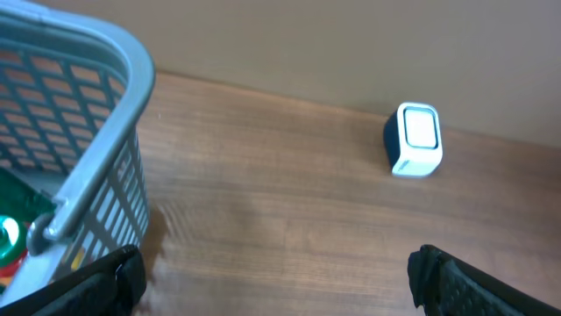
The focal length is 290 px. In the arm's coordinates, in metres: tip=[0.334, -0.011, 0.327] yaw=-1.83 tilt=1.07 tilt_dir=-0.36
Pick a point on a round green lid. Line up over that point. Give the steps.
Round green lid: pixel (14, 248)
Where the gripper would land: below the picture
Error right in the picture ≈ -0.237 m
Error up in the picture ≈ 0.061 m
Picture right, in the arm's axes = (cos(yaw), sin(yaw)) = (cos(-1.83), sin(-1.83)) = (-0.256, -0.967)
Picture up, in the arm's axes = (-sin(yaw), cos(yaw)) = (0.967, -0.256)
Move = error right × picture right + error up × picture up = -0.237 × (-0.256, -0.967) + 0.061 × (0.967, -0.256) = (0.120, 0.214) m
New position = tip + move = (0.334, -0.011) + (0.120, 0.214) = (0.454, 0.203) m
Distance to move = √(0.120² + 0.214²) = 0.245 m
Lined up before the move (within 0.02 m)? 0.245 ≥ 0.02, so no
